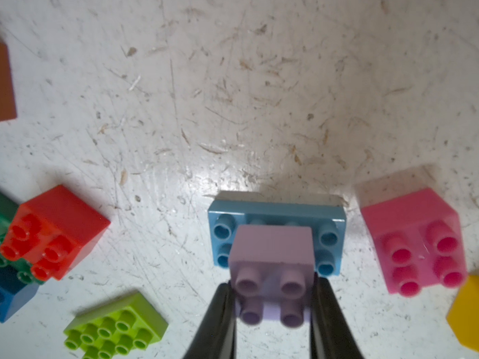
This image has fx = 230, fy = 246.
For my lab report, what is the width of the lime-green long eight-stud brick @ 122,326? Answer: 1.3 in.
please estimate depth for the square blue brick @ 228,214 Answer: 4.1 in.
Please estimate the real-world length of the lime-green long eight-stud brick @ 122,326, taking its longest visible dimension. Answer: 2.6 in.
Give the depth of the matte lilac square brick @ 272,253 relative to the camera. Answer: 3.2 in.
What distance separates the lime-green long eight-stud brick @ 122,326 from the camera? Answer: 5.4 in.
